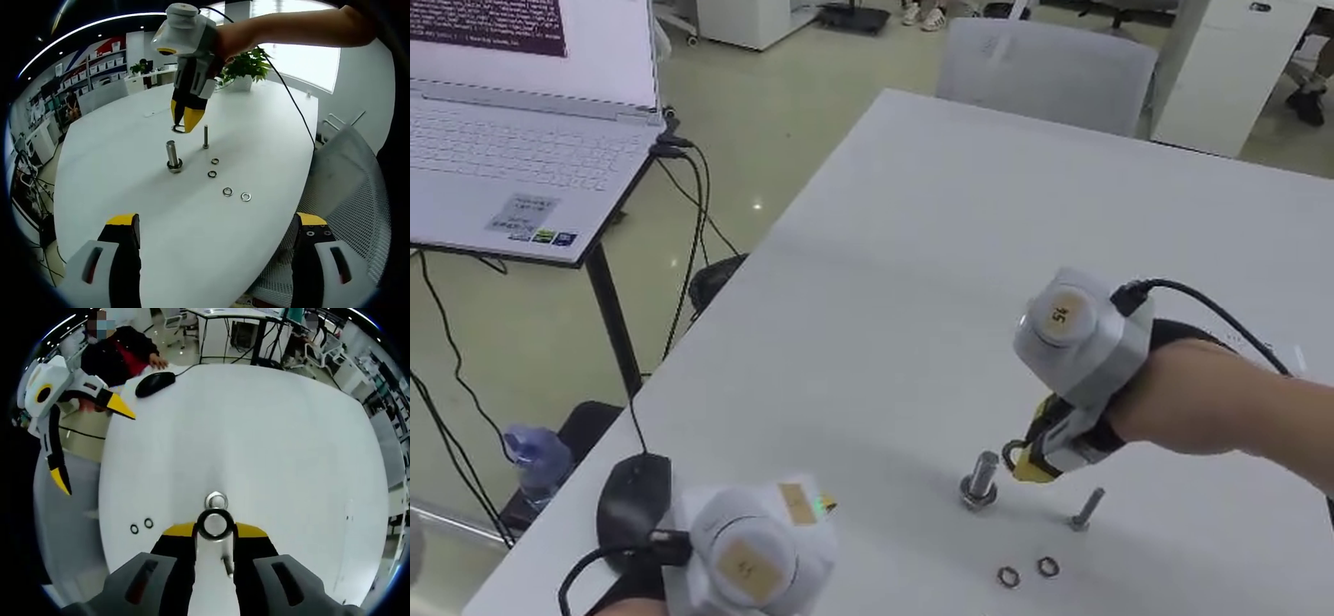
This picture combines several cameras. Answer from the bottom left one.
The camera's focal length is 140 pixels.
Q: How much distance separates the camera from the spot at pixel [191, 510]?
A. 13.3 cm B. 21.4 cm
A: B
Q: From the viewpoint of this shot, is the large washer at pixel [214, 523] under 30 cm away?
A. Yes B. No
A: A
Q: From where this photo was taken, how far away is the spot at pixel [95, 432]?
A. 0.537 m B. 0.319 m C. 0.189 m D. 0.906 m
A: D
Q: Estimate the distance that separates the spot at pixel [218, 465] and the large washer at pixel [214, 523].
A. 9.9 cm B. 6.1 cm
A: A
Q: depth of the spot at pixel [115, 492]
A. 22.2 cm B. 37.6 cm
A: A
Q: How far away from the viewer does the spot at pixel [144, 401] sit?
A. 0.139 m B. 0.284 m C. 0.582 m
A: B
